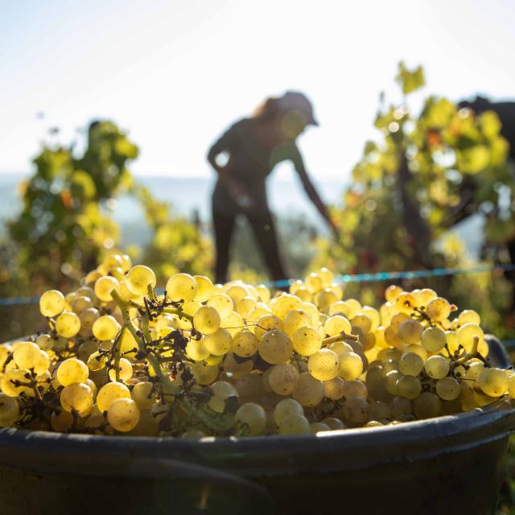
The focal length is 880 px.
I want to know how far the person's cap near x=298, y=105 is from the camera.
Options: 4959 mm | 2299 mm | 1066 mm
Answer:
4959 mm
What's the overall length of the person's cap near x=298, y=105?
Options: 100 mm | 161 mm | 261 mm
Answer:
261 mm
